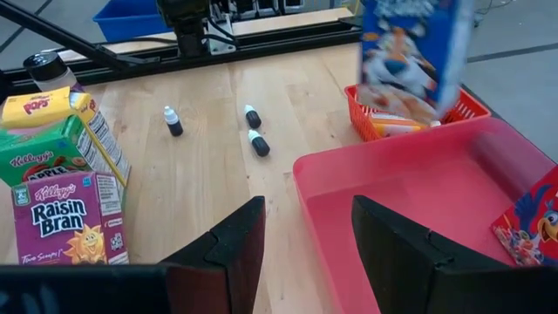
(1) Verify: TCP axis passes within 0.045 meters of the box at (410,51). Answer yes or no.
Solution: No.
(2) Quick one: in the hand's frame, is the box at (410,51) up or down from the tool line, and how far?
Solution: Up: 0.057 meters.
